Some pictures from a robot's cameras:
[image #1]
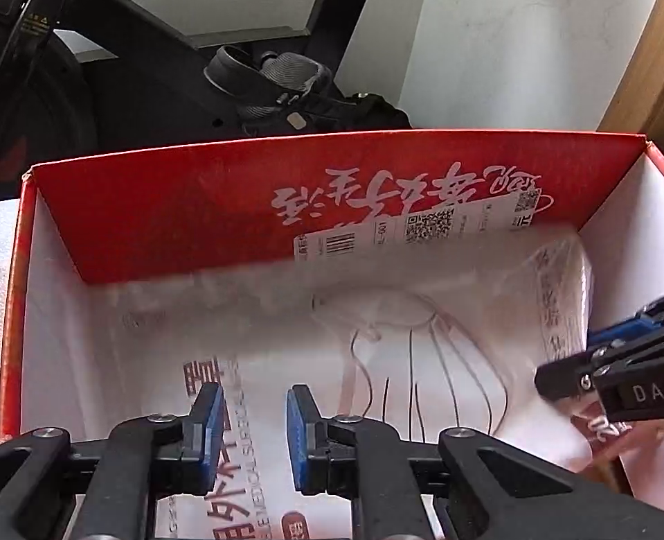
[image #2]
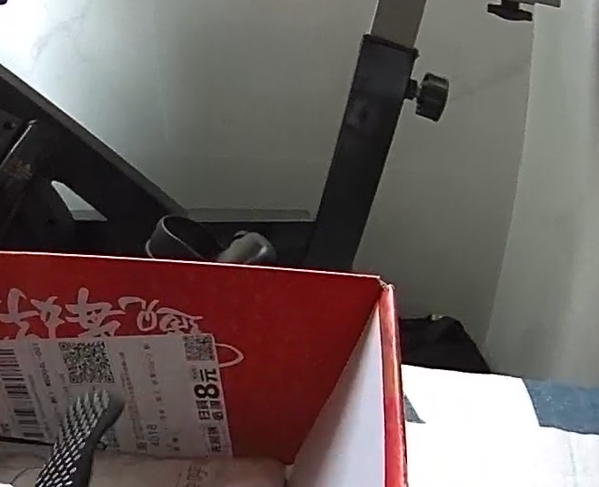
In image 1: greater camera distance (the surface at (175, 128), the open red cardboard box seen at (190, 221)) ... the surface at (175, 128)
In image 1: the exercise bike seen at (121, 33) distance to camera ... 0.59 m
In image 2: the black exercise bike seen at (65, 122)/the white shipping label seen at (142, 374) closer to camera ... the white shipping label
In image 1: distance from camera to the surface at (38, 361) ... 0.14 m
